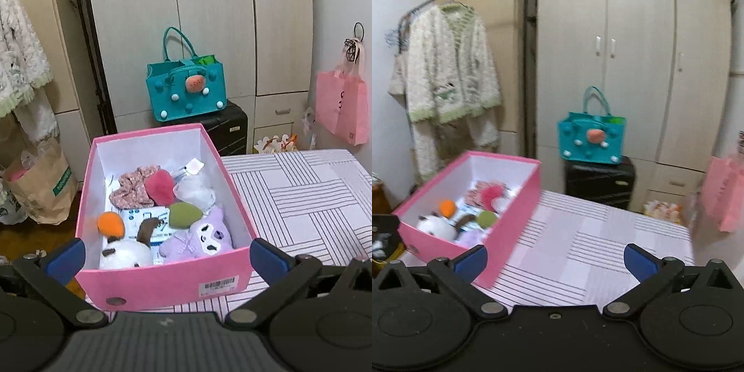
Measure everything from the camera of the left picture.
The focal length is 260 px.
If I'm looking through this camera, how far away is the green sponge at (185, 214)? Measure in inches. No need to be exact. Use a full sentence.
In camera coordinates, the green sponge at (185, 214) has a depth of 15 inches.
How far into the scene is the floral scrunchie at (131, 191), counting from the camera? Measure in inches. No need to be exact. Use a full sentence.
The floral scrunchie at (131, 191) is at a depth of 18 inches.
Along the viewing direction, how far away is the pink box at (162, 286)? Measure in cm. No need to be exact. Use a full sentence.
The pink box at (162, 286) appears at a camera distance of 27 centimetres.
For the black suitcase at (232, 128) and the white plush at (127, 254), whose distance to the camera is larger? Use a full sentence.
Of the black suitcase at (232, 128) and the white plush at (127, 254), the one with the larger depth is the black suitcase.
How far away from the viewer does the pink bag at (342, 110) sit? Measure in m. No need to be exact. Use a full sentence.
In camera coordinates, the pink bag at (342, 110) has a depth of 0.87 metres.
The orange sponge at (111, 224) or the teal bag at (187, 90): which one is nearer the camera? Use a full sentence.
When the orange sponge at (111, 224) and the teal bag at (187, 90) are compared by distance to the camera, the closer is the orange sponge.
